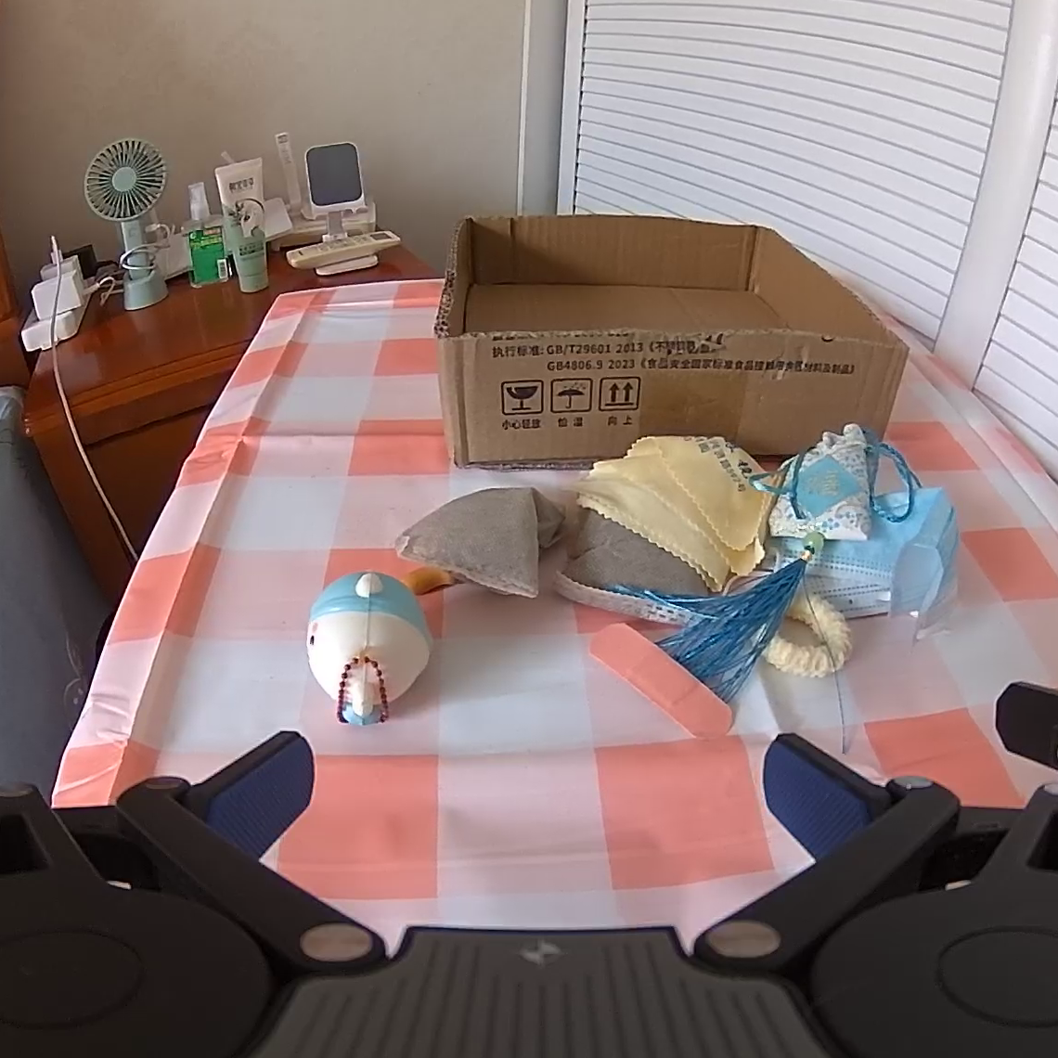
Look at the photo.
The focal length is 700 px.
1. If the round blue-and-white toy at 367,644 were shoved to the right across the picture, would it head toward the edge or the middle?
the middle
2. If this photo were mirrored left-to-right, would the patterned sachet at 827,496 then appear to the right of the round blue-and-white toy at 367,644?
no
